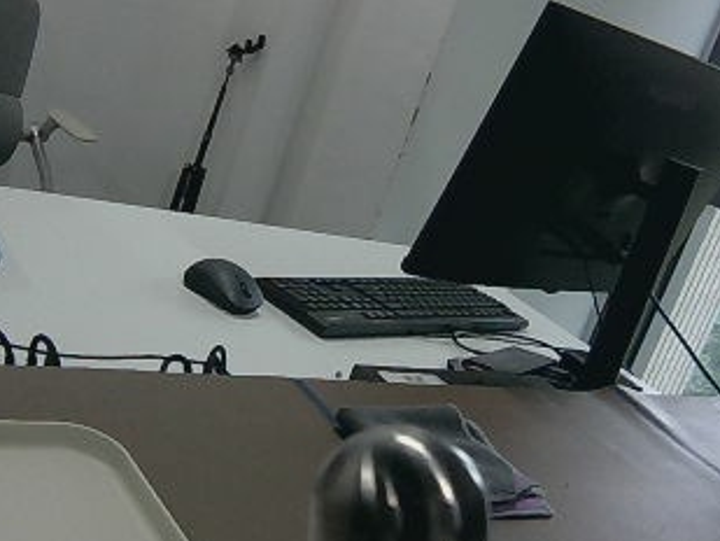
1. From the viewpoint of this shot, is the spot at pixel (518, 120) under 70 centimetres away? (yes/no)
no
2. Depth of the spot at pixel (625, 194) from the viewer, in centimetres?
approximately 129.4 centimetres
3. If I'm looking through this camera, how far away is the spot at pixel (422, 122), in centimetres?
approximately 251.5 centimetres
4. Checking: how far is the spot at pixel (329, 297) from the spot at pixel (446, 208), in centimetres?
approximately 31.2 centimetres
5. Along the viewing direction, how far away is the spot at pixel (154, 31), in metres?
approximately 2.780 metres
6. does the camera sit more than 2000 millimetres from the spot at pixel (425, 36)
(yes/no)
yes
